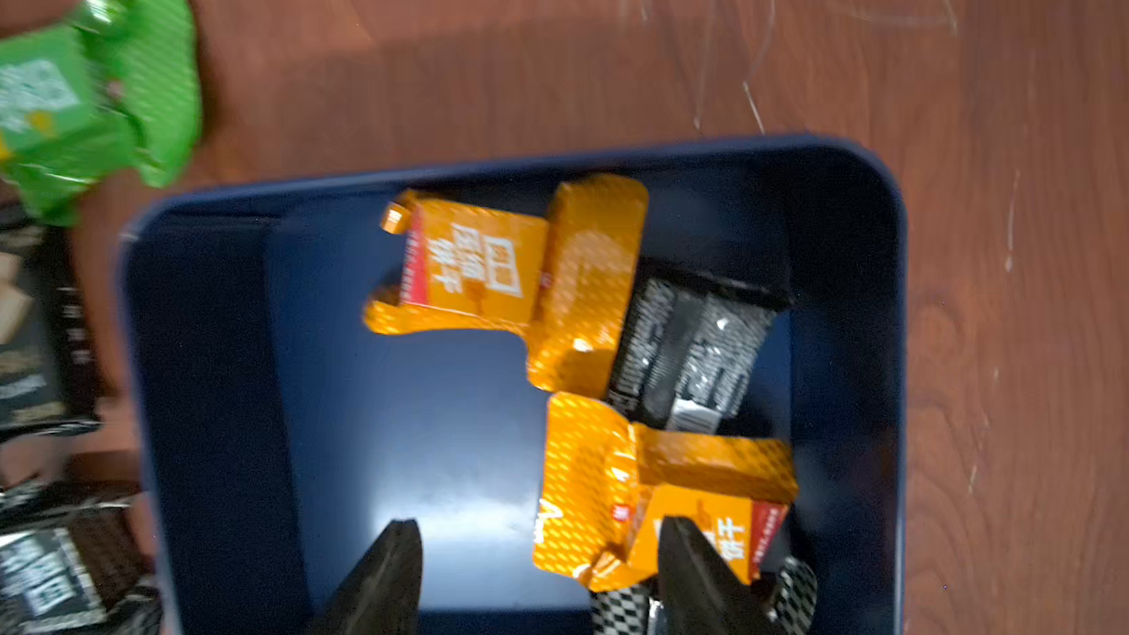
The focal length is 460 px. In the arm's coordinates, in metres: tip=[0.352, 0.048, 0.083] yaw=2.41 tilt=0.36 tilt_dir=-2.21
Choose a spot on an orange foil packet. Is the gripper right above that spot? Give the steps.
Orange foil packet: pixel (626, 474)
Where the gripper would land: (556, 439)
Gap right in the picture ≈ 0.022 m
Gap up in the picture ≈ -0.008 m
Picture right, in the arm's axes = (cos(yaw), sin(yaw)) = (cos(2.41), sin(2.41)) = (-0.744, 0.668)
Picture up, in the arm's axes = (-sin(yaw), cos(yaw)) = (-0.668, -0.744)
Move = gap right * picture right + gap up * picture up = 0.022 * (-0.744, 0.668) + (-0.008) * (-0.668, -0.744) = (-0.011, 0.021) m
Target = tip + move = (0.352, 0.048) + (-0.011, 0.021) = (0.341, 0.069) m
Distance to move = sqrt((-0.011)^2 + 0.021^2) = 0.024 m
Lined up (within 0.02 m)? 0.024 >= 0.02, so no
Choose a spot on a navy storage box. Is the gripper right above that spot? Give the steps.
Navy storage box: pixel (316, 429)
Where the gripper would land: (556, 439)
Gap right in the picture ≈ -0.090 m
Gap up in the picture ≈ -0.007 m (measured in the arm's xy plane; from this camera angle, the point appears above the landing spot)
Picture right, in the arm's axes = (cos(yaw), sin(yaw)) = (cos(2.41), sin(2.41)) = (-0.744, 0.668)
Picture up, in the arm's axes = (-sin(yaw), cos(yaw)) = (-0.668, -0.744)
Move = gap right * picture right + gap up * picture up = -0.090 * (-0.744, 0.668) + (-0.007) * (-0.668, -0.744) = (0.072, -0.055) m
Target = tip + move = (0.352, 0.048) + (0.072, -0.055) = (0.424, -0.007) m
Distance to move = sqrt(0.072^2 + (-0.055)^2) = 0.091 m
Lined up (within 0.02 m)? 0.091 >= 0.02, so no
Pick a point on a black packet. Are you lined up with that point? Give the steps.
Black packet: pixel (7, 358)
Where the gripper would land: (556, 439)
Gap right in the picture ≈ -0.197 m
Gap up in the picture ≈ 0.020 m
Picture right, in the arm's axes = (cos(yaw), sin(yaw)) = (cos(2.41), sin(2.41)) = (-0.744, 0.668)
Picture up, in the arm's axes = (-sin(yaw), cos(yaw)) = (-0.668, -0.744)
Move = gap right * picture right + gap up * picture up = -0.197 * (-0.744, 0.668) + 0.020 * (-0.668, -0.744) = (0.133, -0.146) m
Target = tip + move = (0.352, 0.048) + (0.133, -0.146) = (0.485, -0.098) m
Distance to move = sqrt(0.133^2 + (-0.146)^2) = 0.197 m
Lined up (within 0.02 m)? 0.197 >= 0.02, so no
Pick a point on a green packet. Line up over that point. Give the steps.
Green packet: pixel (80, 96)
Where the gripper would land: (556, 439)
Gap right in the picture ≈ -0.157 m
Gap up in the picture ≈ 0.103 m
Picture right, in the arm's axes = (cos(yaw), sin(yaw)) = (cos(2.41), sin(2.41)) = (-0.744, 0.668)
Picture up, in the arm's axes = (-sin(yaw), cos(yaw)) = (-0.668, -0.744)
Move = gap right * picture right + gap up * picture up = -0.157 * (-0.744, 0.668) + 0.103 * (-0.668, -0.744) = (0.048, -0.182) m
Target = tip + move = (0.352, 0.048) + (0.048, -0.182) = (0.400, -0.134) m
Distance to move = sqrt(0.048^2 + (-0.182)^2) = 0.188 m
Lined up before the move (within 0.02 m)? 0.188 >= 0.02, so no
